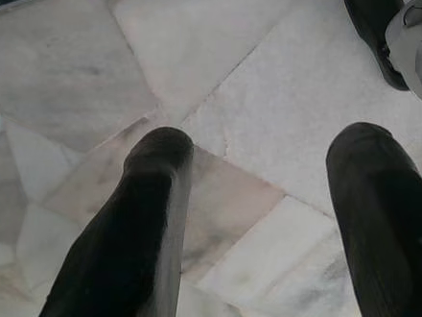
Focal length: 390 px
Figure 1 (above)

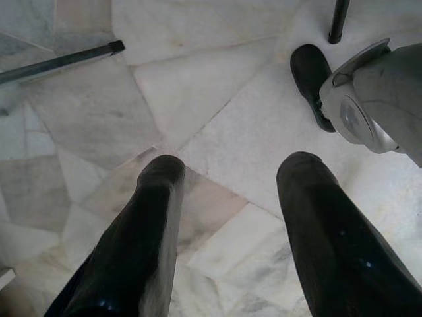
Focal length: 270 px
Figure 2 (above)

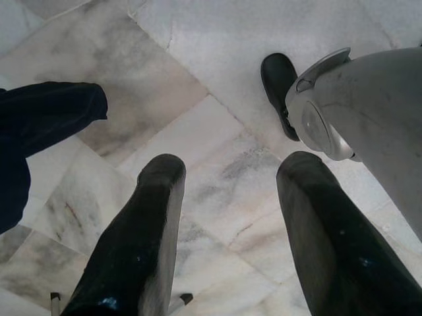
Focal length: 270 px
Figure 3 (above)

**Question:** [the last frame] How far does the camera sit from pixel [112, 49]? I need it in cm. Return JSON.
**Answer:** {"answer_cm": 56.4}

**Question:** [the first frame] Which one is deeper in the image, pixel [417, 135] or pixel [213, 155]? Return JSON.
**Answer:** {"answer": "pixel [213, 155]"}

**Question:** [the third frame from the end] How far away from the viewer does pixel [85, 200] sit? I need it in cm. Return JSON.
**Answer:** {"answer_cm": 78.0}

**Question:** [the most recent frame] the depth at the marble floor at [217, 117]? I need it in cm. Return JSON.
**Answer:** {"answer_cm": 59.5}

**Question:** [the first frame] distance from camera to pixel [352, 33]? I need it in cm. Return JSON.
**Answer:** {"answer_cm": 54.2}

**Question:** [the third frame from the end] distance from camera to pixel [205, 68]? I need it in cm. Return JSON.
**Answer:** {"answer_cm": 60.5}

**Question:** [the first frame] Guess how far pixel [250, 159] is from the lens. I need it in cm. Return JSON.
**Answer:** {"answer_cm": 65.7}

